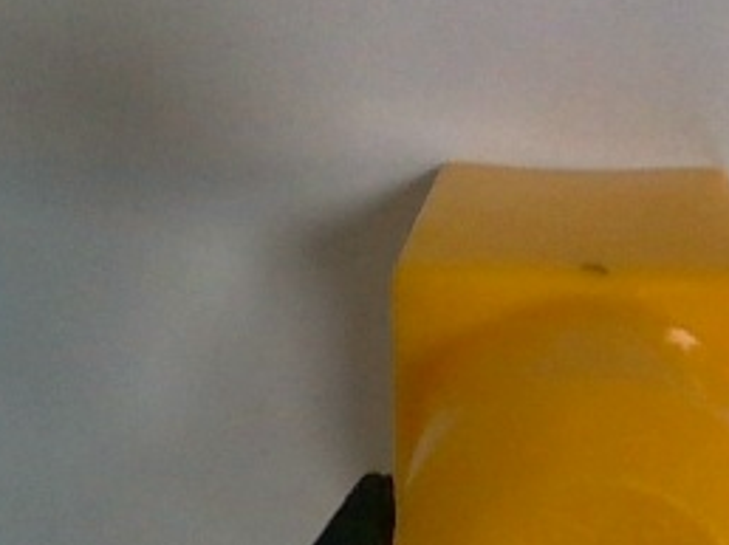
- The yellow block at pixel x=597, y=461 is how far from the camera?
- Approx. 7.1 cm.
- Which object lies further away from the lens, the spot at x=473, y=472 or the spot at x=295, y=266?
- The spot at x=295, y=266.
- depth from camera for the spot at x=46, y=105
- Approx. 13.0 cm.
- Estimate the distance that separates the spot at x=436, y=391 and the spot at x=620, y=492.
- Approx. 2.1 cm.
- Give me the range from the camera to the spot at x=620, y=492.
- Approx. 7.0 cm.
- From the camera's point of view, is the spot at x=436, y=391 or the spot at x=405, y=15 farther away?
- The spot at x=405, y=15.
